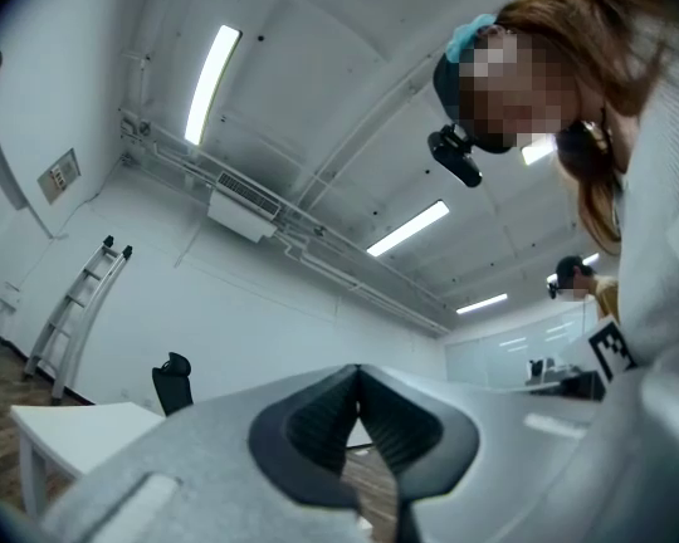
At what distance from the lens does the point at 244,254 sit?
8.988 feet

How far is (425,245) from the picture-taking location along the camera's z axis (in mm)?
3499

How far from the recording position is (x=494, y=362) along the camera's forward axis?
3447mm

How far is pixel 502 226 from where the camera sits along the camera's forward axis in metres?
2.779

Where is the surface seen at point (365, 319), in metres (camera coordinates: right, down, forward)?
(0.510, 0.969, 3.677)

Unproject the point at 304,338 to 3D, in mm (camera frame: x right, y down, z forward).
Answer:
(-530, 1022, 2770)

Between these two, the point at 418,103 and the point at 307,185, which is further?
the point at 307,185

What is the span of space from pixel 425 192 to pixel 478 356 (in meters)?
4.230

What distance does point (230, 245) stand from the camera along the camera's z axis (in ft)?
8.688

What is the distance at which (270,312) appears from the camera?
2634 millimetres

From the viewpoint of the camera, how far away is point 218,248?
2.514 metres

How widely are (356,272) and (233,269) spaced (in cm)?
212.5

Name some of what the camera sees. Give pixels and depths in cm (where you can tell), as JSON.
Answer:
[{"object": "black office chair", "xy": [174, 383]}, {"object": "white wall", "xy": [254, 318], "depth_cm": 245.6}, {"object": "ladder", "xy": [76, 318]}]

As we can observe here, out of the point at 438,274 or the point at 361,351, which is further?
the point at 438,274

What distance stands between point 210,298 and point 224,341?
1.891 feet

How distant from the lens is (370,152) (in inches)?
85.47

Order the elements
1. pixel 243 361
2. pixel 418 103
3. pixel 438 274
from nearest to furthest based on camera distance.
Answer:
1. pixel 418 103
2. pixel 243 361
3. pixel 438 274

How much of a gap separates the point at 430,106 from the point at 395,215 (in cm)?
168.5
